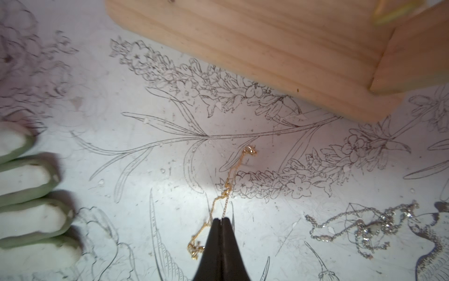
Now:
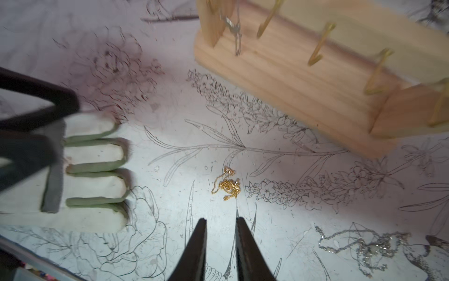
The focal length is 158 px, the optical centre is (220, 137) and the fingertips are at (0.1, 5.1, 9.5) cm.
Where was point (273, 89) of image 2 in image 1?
[232, 49]
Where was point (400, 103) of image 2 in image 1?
[413, 37]
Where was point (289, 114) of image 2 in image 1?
[260, 81]
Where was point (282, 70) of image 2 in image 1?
[240, 15]
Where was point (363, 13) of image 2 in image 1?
out of view
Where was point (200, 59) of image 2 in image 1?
[121, 20]
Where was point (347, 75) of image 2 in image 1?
[334, 6]
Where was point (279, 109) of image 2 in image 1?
[245, 75]
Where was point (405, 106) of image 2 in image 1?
[420, 41]
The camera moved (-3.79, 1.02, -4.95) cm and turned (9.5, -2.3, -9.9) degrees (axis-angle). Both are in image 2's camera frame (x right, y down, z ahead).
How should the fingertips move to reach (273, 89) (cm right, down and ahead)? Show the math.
Match in image 1: (232, 49)
Lens distortion: small
Without the rotation = (232, 49) rotated by (-9.5, 2.3, 9.9) degrees = (249, 84)
Shift in x = 249 - 273 = -24 px
Pixels from centre = 249 - 220 = 29 px
Depth = (focal length × move right - pixels from centre × move ahead) / shift = (158 × (-3.79) - 29 × (-4.95)) / (-24) = (-598.82 - (-143.55)) / (-24) = -455.27 / (-24) = 19.0 cm
Right of the camera ≈ 6.4 cm
Down from the camera ≈ -5.4 cm
From the fingertips = (right, down, depth) - fingertips = (6.4, -5.4, 19.0) - (0.1, 5.1, 9.5) = (6.3, -10.5, 9.5) cm
Is that point where the fingertips would close? no
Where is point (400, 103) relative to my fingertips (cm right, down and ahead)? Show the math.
Match in image 1: (413, 37)
Lens distortion: small
Without the rotation = (413, 37) rotated by (-9.5, 2.3, 9.9) degrees = (427, 100)
Shift in x = 427 - 400 = 27 px
Pixels from centre = 427 - 220 = 207 px
Depth = (focal length × move right - pixels from centre × move ahead) / shift = (158 × (-3.79) - 207 × (-4.95)) / 27 = (-598.82 - (-1024.65)) / 27 = 425.83 / 27 = 15.8 cm
Right of the camera ≈ 18.1 cm
Down from the camera ≈ -3.1 cm
From the fingertips = (right, down, depth) - fingertips = (18.1, -3.1, 15.8) - (0.1, 5.1, 9.5) = (18.0, -8.2, 6.3) cm
Is that point where the fingertips would close? no
